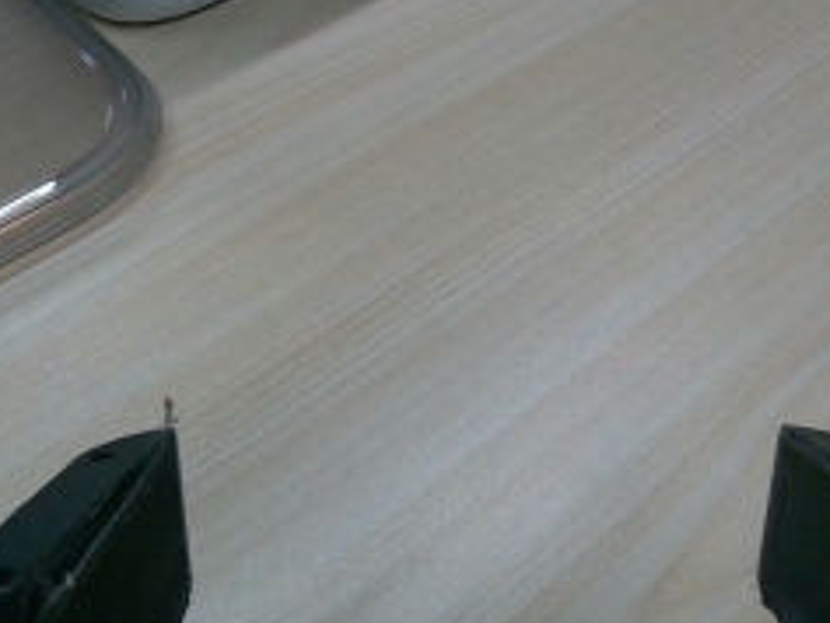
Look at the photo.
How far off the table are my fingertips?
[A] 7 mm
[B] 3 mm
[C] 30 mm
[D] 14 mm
C
